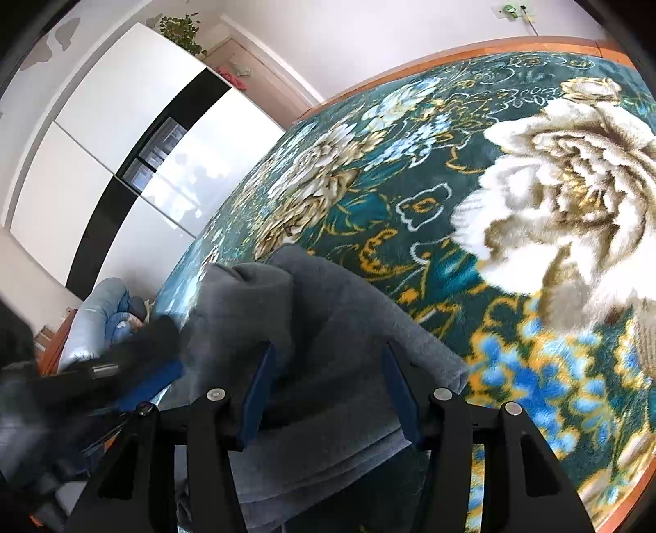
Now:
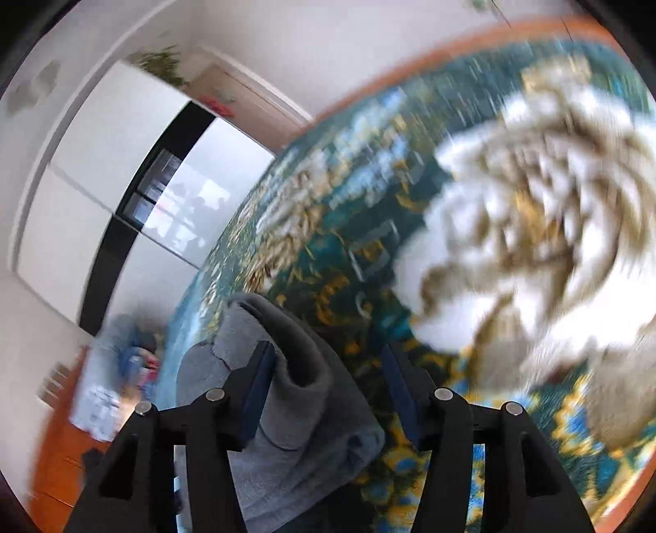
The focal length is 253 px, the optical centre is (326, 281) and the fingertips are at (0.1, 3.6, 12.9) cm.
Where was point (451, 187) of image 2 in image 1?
[502, 157]
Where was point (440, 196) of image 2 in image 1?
[492, 163]
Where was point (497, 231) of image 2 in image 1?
[550, 197]
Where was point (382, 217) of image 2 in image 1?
[430, 176]
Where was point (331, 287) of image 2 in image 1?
[376, 239]
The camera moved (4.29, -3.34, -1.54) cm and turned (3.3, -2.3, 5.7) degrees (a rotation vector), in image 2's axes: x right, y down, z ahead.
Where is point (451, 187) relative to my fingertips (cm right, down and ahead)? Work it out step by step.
Same point in image 1: (502, 157)
Lens distortion: too large to triangulate
Estimated depth ≈ 16.1 cm
Right of the camera ≈ 9.2 cm
Down from the camera ≈ -7.0 cm
Offset = (right, down, depth) − fingertips = (9.2, -7.0, 16.1) − (0.1, 3.6, 12.9) = (9.1, -10.6, 3.2) cm
Between the fingers? no
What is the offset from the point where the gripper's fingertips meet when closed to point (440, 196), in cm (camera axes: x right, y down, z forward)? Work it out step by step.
Same point in image 1: (492, 163)
Lens distortion: too large to triangulate
Estimated depth ≈ 16.6 cm
Right of the camera ≈ 8.4 cm
Down from the camera ≈ -6.3 cm
Offset = (right, down, depth) − fingertips = (8.4, -6.3, 16.6) − (0.1, 3.6, 12.9) = (8.3, -9.9, 3.7) cm
Between the fingers? no
